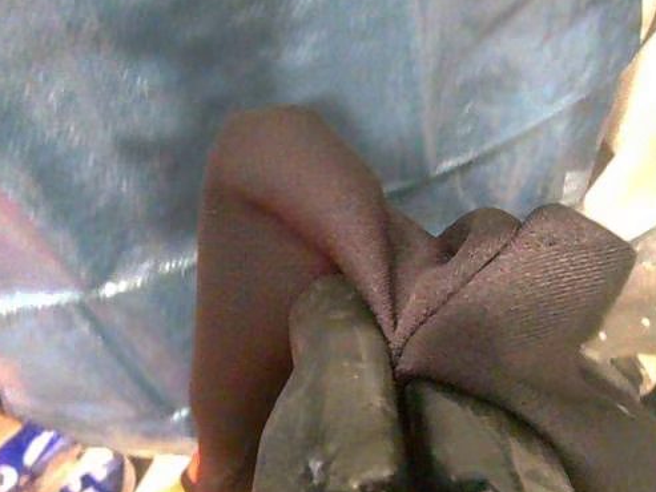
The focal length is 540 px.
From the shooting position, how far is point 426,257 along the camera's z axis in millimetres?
82

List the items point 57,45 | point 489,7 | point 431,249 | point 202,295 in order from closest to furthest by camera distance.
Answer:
point 431,249
point 202,295
point 57,45
point 489,7

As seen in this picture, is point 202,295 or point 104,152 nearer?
point 202,295

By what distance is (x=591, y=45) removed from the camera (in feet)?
1.25

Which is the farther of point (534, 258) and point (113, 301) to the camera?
point (113, 301)

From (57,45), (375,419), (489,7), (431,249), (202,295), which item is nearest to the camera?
(375,419)

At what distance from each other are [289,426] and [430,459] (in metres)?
0.02

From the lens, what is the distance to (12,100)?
218 mm

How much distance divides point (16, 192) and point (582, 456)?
0.26 m

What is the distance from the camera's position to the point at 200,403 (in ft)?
0.42

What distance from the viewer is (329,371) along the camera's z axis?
0.07m

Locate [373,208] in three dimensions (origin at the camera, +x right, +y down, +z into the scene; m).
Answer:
(0.008, -0.006, 0.091)

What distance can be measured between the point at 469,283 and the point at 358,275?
1.8 cm

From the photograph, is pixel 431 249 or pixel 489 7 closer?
pixel 431 249

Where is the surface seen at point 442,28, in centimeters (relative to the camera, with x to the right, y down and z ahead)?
(6.4, -12.2, 29.6)

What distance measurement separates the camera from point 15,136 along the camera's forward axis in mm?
228

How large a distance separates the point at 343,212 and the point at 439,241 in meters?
0.02

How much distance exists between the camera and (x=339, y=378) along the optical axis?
0.209 ft

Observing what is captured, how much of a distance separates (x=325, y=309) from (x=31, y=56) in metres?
0.20

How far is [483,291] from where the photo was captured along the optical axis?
0.223 ft

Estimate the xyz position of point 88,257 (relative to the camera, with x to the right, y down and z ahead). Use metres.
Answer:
(-0.130, 0.006, 0.290)

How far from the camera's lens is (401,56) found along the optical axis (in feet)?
0.95

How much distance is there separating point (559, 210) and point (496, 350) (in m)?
0.02
